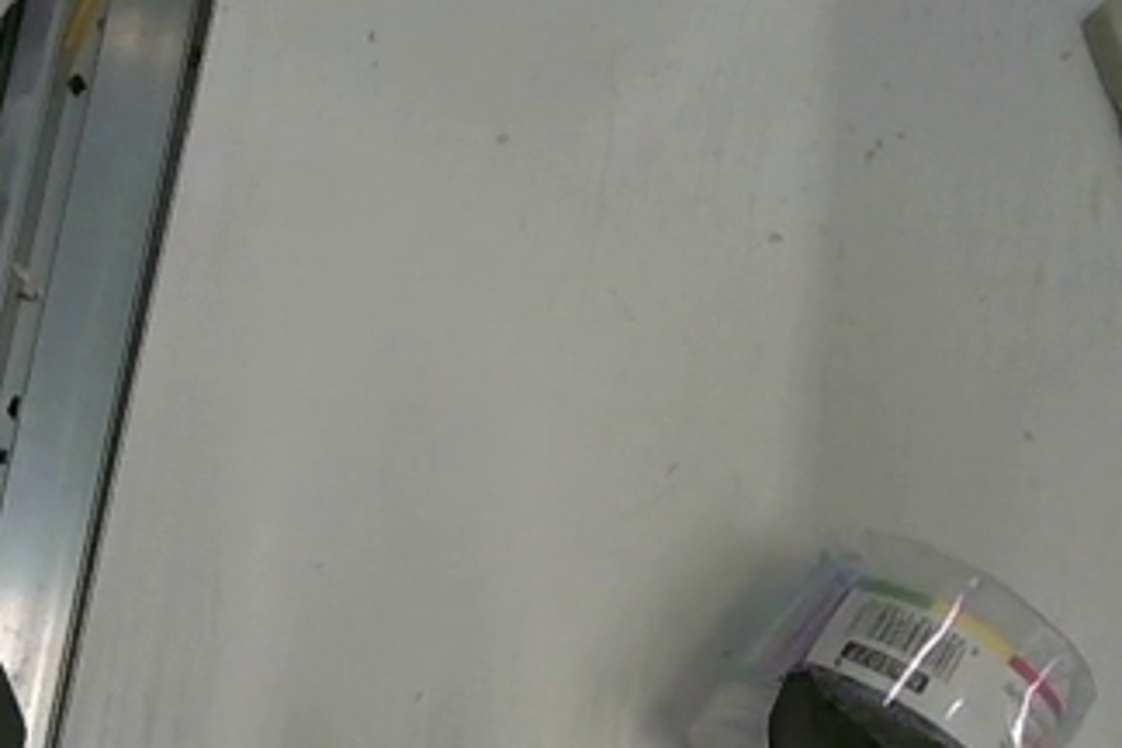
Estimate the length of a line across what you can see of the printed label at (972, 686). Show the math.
True span ≈ 4.3 cm
Edge pixels: (840, 610), (1053, 733)
Span in the image = √((1053 − 840)² + (733 − 610)²) = 246 px
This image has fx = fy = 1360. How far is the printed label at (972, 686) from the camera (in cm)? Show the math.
Depth = focal length × true span ÷ span in the image = 1360 × 4.3 ÷ 246 = 23.8 cm
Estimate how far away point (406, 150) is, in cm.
30.4
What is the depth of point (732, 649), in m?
0.289
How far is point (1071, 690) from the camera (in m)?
0.243
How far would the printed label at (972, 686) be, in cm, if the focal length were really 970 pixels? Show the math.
Depth = focal length × true span ÷ span in the image = 970 × 4.3 ÷ 246 = 17.0 cm
